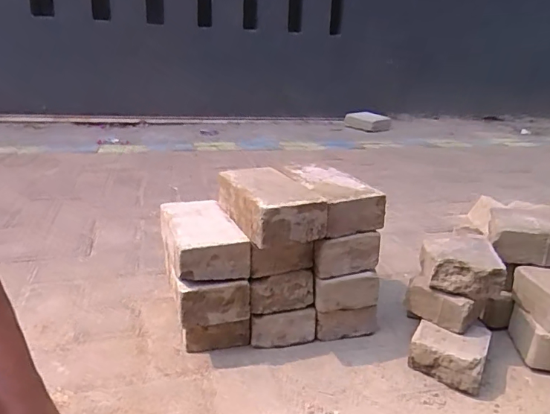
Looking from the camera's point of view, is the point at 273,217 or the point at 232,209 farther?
the point at 232,209

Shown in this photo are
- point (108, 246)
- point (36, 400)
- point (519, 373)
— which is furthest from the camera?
point (108, 246)

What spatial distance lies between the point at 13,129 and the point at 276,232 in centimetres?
200.0

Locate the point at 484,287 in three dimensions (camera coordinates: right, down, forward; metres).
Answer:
(0.309, 0.119, 0.674)

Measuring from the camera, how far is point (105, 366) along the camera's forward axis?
2.263 feet

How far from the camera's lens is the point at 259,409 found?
2.044 ft

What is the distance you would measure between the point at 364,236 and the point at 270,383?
26.0 centimetres

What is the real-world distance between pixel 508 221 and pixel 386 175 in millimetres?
944

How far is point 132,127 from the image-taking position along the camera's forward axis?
2.258m

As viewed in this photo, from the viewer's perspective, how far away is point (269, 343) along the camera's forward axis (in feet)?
2.398

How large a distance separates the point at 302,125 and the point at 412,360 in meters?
1.988

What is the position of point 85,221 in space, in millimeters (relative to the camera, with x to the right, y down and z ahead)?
(-488, 37, 1176)

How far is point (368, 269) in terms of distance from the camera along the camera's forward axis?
0.725m

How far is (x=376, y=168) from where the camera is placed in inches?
68.65

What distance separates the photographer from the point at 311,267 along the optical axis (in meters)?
0.714

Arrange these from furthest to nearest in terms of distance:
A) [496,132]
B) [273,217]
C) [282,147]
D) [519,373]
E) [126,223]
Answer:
1. [496,132]
2. [282,147]
3. [126,223]
4. [519,373]
5. [273,217]

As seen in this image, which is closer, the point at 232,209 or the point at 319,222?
the point at 319,222

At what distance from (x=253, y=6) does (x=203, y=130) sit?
33.13 inches

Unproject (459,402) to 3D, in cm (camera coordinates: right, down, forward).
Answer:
(26.4, 27.9, 65.5)

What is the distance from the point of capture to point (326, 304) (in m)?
0.728

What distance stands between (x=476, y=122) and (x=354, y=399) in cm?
219.4

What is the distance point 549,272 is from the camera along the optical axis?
741mm

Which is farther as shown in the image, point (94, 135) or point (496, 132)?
point (496, 132)
